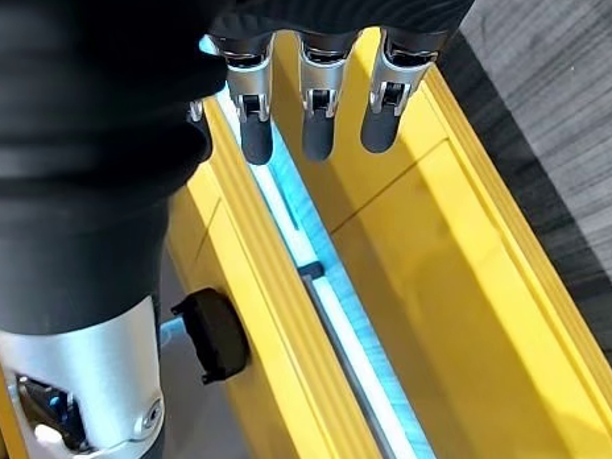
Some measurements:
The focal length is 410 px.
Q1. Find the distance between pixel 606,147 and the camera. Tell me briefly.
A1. Pixel 606,147 sits 61.6 centimeters from the camera.

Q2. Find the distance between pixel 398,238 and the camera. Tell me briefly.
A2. Pixel 398,238 sits 74.8 centimeters from the camera.

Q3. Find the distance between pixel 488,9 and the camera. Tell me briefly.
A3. Pixel 488,9 sits 70.9 centimeters from the camera.

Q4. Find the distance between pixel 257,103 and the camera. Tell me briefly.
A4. Pixel 257,103 sits 16.3 centimeters from the camera.

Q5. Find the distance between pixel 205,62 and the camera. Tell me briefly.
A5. Pixel 205,62 sits 6.2 centimeters from the camera.

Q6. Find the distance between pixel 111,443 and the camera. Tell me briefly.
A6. Pixel 111,443 sits 8.2 centimeters from the camera.

